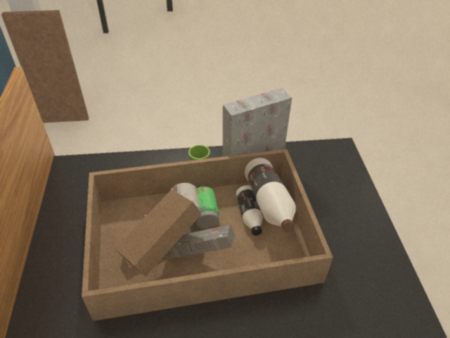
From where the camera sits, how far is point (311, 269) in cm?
106.2

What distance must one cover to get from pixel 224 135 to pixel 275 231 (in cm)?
32.4

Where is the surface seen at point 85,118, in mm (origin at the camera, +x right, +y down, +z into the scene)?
(-999, -360, 3024)

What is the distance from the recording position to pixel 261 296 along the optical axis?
3.588 ft

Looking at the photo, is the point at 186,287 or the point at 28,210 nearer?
the point at 186,287

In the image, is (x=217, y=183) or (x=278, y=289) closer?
(x=278, y=289)

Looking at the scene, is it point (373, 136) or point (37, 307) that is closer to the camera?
point (37, 307)

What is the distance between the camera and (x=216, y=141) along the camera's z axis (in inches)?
114.01

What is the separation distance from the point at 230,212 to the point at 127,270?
34.6 centimetres

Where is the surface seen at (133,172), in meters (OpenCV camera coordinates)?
(-0.272, 0.011, 1.252)

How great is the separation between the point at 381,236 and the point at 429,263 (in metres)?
1.210

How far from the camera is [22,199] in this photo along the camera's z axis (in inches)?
45.93

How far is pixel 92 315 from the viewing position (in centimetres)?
102.4

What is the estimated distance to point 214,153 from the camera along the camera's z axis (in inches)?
58.05

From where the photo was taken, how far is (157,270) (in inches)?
45.00

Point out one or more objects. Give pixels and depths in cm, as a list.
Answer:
- box [158,232]: 103.4 cm

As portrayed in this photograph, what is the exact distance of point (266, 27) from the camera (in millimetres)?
4067

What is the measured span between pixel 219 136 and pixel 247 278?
1957 millimetres
